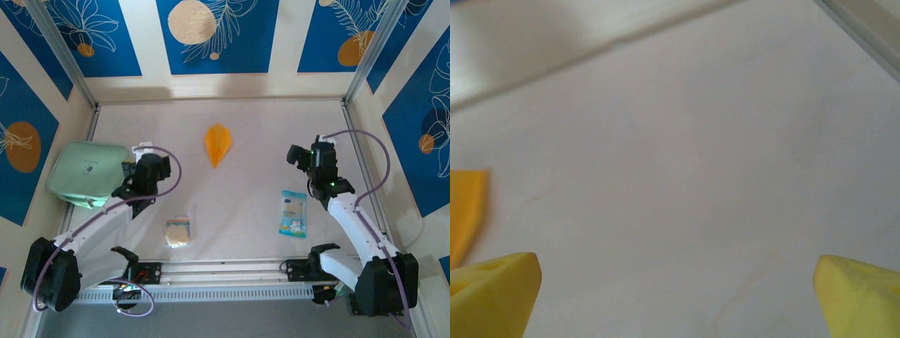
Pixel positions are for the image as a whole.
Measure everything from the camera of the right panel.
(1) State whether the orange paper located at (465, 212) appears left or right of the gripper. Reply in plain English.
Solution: To reach the orange paper located at (465, 212), the hand has to go left.
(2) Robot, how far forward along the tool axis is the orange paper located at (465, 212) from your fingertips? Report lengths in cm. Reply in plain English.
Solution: Along the gripper's pointing direction, the orange paper located at (465, 212) lies ahead of the fingertips by 21.2 centimetres.
